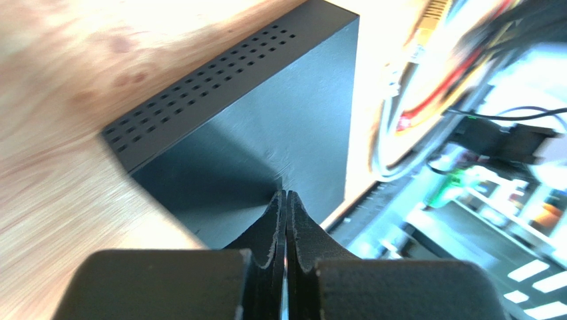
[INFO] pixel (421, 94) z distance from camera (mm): 297
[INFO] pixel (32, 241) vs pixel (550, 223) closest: pixel (32, 241)
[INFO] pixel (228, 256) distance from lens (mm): 33
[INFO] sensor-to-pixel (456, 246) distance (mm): 4067
